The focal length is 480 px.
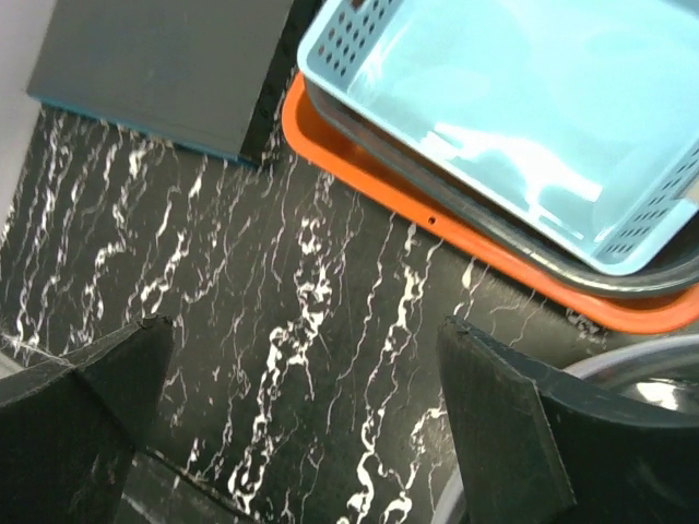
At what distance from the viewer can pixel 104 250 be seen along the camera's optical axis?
2.218ft

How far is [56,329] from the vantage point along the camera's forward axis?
696 mm

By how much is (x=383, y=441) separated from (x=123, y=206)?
0.485 meters

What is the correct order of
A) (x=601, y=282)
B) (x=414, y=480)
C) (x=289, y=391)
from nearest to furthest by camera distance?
(x=601, y=282), (x=414, y=480), (x=289, y=391)

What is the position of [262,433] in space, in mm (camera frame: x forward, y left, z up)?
(545, 102, -201)

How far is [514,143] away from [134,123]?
486mm

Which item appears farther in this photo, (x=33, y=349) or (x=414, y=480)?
(x=33, y=349)

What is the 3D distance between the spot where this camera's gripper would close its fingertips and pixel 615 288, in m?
0.251

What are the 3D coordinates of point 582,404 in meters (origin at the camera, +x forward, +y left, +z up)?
(0.077, -0.037, -0.023)

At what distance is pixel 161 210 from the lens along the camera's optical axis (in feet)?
2.112

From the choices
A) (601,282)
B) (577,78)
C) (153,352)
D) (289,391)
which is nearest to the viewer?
(153,352)

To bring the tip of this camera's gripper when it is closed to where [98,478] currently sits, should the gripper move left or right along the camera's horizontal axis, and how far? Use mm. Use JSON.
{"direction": "left", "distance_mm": 39}

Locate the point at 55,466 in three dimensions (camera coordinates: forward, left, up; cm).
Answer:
(8.2, 5.3, -3.7)

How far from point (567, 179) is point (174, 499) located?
0.574 metres

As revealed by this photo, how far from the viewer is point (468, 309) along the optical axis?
0.476m

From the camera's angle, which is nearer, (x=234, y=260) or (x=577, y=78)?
(x=577, y=78)

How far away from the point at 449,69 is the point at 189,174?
372 millimetres

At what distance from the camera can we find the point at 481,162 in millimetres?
418

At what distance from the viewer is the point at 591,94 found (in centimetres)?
39.3

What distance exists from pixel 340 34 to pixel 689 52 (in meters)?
0.269

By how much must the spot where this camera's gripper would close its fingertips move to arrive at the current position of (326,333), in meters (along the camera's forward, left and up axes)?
(0.382, 0.011, -0.061)

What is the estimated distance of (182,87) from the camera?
0.596m

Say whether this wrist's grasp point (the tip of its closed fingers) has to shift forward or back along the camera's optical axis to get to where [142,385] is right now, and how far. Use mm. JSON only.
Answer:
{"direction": "back", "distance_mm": 25}

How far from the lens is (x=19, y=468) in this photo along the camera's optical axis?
0.072m

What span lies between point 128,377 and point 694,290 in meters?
0.345

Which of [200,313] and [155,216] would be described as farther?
[155,216]

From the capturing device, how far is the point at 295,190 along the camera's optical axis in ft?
1.858
